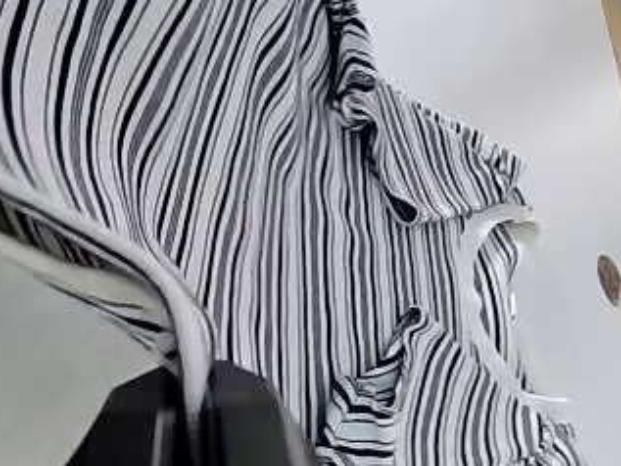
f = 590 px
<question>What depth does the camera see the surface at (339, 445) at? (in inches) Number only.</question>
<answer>9.4</answer>
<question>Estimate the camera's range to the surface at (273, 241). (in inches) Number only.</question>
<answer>10.1</answer>
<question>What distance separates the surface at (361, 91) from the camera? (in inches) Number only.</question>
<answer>13.6</answer>
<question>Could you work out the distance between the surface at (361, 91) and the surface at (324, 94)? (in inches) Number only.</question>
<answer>1.0</answer>
